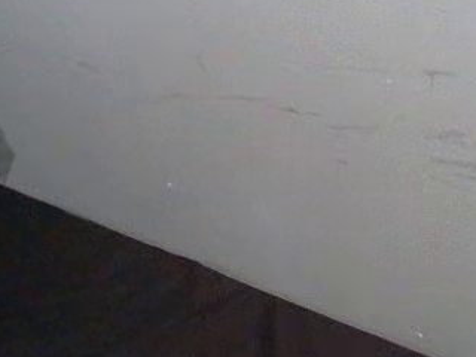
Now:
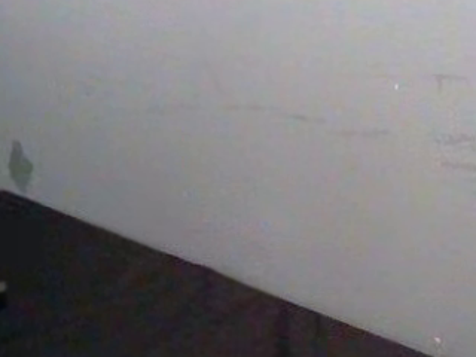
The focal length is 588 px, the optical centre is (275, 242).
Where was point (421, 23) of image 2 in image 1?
[415, 19]
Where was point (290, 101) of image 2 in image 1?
[282, 94]
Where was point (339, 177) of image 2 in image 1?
[328, 171]
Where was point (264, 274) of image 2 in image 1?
[248, 267]
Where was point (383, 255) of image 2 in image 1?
[369, 249]
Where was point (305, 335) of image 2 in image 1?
[289, 327]
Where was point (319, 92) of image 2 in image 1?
[311, 86]
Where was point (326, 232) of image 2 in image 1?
[313, 226]
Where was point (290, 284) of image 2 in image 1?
[275, 278]
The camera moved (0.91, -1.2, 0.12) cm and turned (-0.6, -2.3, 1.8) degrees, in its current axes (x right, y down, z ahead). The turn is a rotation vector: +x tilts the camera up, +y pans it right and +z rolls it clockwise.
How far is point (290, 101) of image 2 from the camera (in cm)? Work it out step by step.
Same point in image 1: (282, 94)
Lens distortion: small
Corrected for the turn = (282, 94) rotated by (0.6, 2.3, -1.8) degrees = (301, 87)
Shift in y = 87 - 101 = -14 px
Pixels from centre = 87 - 242 = -155 px
Depth = (focal length × move down - pixels from centre × move ahead) / shift = (588 × (-1.2) - (-155) × 0.12) / (-14) = (-705.6 - (-18.6)) / (-14) = -687 / (-14) = 49.1 cm
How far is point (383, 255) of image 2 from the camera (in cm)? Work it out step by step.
Same point in image 1: (369, 249)
Lens distortion: small
Corrected for the turn = (369, 249) rotated by (0.6, 2.3, -1.8) degrees = (393, 240)
Shift in y = 240 - 255 = -15 px
Pixels from centre = 240 - 242 = -2 px
Depth = (focal length × move down - pixels from centre × move ahead) / shift = (588 × (-1.2) - (-2) × 0.12) / (-15) = (-705.6 - (-0.24)) / (-15) = -705.36 / (-15) = 47.0 cm
